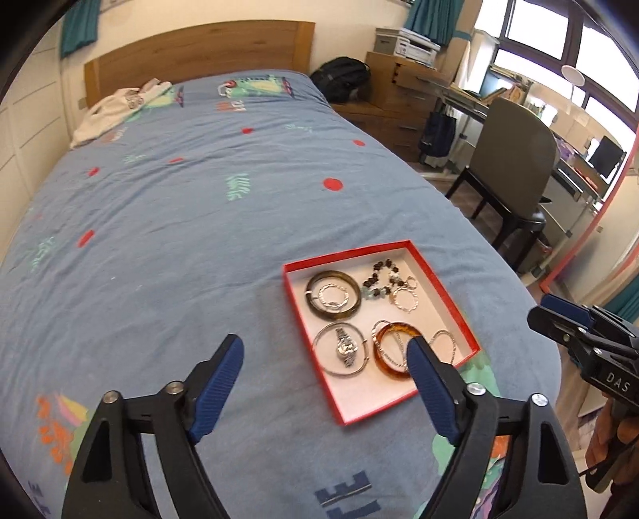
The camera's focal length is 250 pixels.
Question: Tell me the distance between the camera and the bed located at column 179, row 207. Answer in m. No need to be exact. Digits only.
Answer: 0.40

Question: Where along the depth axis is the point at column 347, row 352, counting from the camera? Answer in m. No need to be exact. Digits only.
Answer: 0.29

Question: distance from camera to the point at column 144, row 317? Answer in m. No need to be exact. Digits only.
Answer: 0.26

